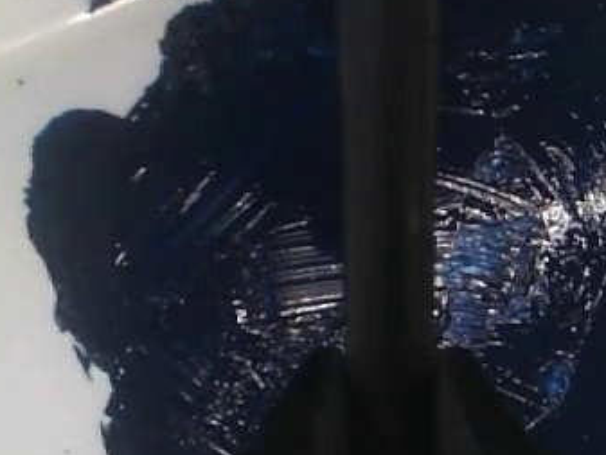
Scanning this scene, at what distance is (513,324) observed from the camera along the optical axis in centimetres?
15.9

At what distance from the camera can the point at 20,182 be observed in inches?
5.88

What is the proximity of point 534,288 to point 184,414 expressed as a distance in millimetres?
68

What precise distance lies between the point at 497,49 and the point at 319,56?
2.8 centimetres

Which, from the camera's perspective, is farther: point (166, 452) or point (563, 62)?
point (166, 452)

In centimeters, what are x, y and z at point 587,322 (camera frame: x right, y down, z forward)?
(5.2, 1.7, 15.9)

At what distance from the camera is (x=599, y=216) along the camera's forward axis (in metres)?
0.150

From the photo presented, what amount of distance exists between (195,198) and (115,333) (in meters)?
0.030

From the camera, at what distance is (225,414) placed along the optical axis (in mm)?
167

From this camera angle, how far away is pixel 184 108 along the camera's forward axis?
0.470 ft

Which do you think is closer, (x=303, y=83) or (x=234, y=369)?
(x=303, y=83)

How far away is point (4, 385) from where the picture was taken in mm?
166

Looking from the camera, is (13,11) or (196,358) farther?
(196,358)

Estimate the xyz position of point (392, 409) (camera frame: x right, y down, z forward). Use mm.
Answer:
(10, 21, 103)

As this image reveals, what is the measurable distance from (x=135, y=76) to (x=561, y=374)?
0.093 metres

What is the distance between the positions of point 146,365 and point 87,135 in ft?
0.143

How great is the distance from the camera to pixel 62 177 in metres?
0.149

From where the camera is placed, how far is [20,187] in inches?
5.89

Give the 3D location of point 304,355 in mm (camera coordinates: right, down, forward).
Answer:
(0, 23, 162)

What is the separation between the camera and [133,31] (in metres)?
0.138
